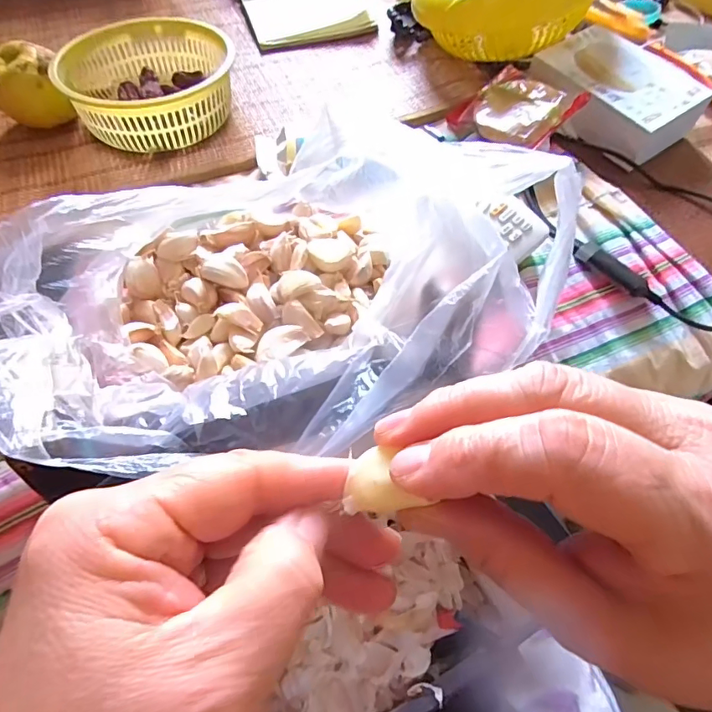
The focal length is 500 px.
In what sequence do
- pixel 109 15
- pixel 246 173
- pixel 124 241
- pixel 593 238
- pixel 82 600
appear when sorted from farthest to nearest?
1. pixel 109 15
2. pixel 246 173
3. pixel 593 238
4. pixel 124 241
5. pixel 82 600

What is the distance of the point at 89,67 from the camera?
0.483 meters

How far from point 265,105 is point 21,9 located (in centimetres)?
38.6

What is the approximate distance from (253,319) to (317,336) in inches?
1.66

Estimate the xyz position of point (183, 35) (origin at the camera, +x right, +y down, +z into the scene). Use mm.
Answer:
(-167, -310, 481)

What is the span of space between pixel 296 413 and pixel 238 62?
1.545 ft

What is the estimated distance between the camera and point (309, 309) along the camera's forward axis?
0.335m

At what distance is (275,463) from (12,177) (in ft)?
1.429

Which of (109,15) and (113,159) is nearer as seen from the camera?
(113,159)

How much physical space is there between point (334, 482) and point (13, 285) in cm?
23.1

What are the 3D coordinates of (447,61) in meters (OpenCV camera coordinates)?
(0.096, -0.310, 0.523)

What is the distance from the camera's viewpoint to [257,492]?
0.137 m

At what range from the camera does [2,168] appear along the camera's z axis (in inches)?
17.12

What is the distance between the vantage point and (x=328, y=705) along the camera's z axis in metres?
0.264

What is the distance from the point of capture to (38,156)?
0.445 m

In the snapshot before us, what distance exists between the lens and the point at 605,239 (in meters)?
0.396

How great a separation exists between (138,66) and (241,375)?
0.422m

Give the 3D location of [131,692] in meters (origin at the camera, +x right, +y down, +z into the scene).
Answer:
(-0.045, 0.067, 0.099)

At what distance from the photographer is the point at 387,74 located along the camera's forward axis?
516 mm

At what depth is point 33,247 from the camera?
257 millimetres

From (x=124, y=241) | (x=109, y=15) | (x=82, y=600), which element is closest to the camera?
(x=82, y=600)

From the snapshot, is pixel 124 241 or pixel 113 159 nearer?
pixel 124 241

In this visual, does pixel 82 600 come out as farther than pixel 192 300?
No
